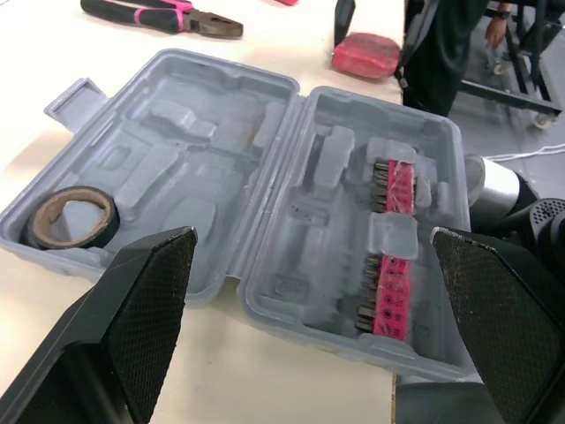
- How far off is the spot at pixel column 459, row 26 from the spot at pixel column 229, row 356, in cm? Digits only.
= 86.5
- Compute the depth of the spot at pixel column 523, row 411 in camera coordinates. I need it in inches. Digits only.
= 2.5
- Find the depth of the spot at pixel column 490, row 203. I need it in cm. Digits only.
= 34.5
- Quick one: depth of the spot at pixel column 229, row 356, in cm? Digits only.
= 16.9
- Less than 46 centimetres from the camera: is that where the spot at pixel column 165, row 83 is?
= yes
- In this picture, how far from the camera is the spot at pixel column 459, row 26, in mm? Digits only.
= 759
